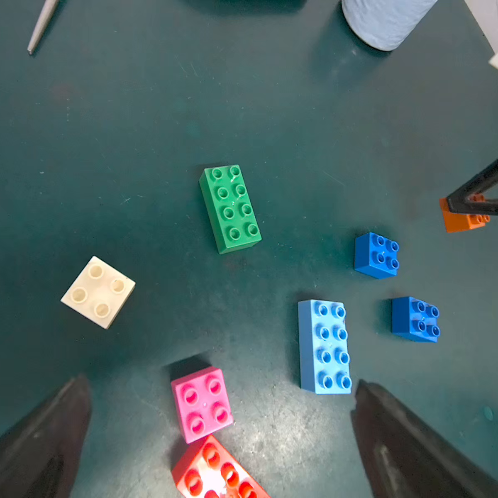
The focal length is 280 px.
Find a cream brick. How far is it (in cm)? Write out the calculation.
Position in the image: (98, 291)
Edges: (77, 278), (121, 306)
Size in pixels = √((121 - 77)² + (306 - 278)²) = 52 px
Real size ≈ 3.1 cm
Depth = focal length · real size / size in pixels = 280 · 3.1 / 52 = 16.7 cm
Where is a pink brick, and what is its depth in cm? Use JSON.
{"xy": [201, 404], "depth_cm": 17.3}
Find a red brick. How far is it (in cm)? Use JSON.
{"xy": [216, 474], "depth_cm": 16.5}
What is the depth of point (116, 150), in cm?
22.0
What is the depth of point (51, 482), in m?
0.079
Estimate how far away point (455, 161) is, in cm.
35.5
